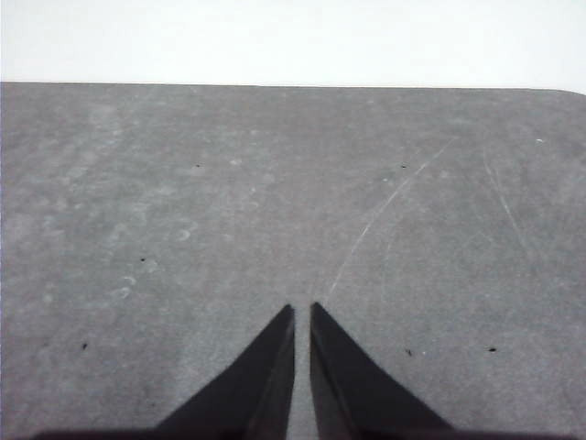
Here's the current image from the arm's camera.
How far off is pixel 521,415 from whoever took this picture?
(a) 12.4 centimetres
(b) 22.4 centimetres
b
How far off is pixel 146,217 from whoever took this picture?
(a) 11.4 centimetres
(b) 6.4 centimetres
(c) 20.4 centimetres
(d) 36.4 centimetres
d
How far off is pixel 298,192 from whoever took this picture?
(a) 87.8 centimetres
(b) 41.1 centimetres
b
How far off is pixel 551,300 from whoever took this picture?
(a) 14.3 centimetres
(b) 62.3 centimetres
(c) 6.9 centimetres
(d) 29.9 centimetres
d
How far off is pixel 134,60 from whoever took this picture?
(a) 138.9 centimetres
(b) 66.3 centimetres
b
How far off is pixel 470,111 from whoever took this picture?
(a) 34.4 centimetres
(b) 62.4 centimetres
b
